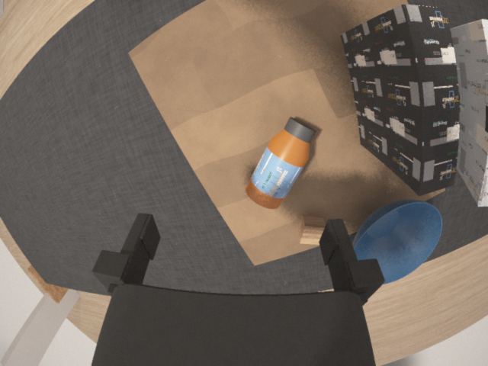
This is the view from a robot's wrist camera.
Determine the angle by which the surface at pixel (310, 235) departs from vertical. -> Approximately 90°
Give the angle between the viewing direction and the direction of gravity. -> Approximately 27°
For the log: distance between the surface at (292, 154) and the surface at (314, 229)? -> Approximately 4 inches
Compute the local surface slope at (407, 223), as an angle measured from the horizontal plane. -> Approximately 45°
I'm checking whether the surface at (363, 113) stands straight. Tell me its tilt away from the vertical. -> Approximately 0°
